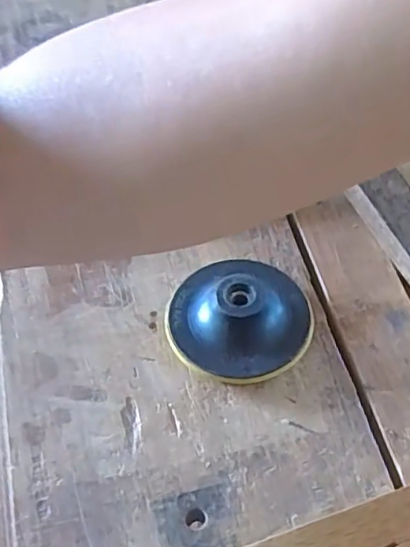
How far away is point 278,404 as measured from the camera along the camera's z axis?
355 millimetres

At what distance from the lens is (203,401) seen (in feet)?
1.176

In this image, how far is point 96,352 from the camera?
1.260ft

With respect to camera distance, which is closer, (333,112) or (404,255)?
(333,112)

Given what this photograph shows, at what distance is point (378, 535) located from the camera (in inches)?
7.61

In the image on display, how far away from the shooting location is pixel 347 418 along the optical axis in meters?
0.346

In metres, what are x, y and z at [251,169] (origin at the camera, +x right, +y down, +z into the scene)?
(0.015, -0.031, 0.194)

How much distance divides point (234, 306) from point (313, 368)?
0.207ft

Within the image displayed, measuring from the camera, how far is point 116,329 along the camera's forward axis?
1.291 feet

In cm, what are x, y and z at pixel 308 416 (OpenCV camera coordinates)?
(6.1, 8.5, 34.9)

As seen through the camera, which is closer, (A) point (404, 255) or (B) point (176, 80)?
(B) point (176, 80)

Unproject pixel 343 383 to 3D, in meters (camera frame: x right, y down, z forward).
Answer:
(0.085, 0.068, 0.361)

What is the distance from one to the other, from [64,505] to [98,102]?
218 mm

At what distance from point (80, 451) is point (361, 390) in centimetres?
16.7

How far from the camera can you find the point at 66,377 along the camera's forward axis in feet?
1.230

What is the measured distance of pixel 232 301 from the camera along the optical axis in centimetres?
36.6

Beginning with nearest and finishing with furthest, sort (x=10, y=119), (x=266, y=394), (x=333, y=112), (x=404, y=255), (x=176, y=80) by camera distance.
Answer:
(x=333, y=112)
(x=176, y=80)
(x=10, y=119)
(x=266, y=394)
(x=404, y=255)

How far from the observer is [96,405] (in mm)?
362

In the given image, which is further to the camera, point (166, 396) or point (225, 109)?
point (166, 396)

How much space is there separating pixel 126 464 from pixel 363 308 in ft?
0.591

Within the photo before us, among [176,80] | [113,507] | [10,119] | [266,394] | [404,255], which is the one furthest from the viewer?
[404,255]

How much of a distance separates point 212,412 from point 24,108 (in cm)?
19.9

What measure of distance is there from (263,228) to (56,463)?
0.207 metres
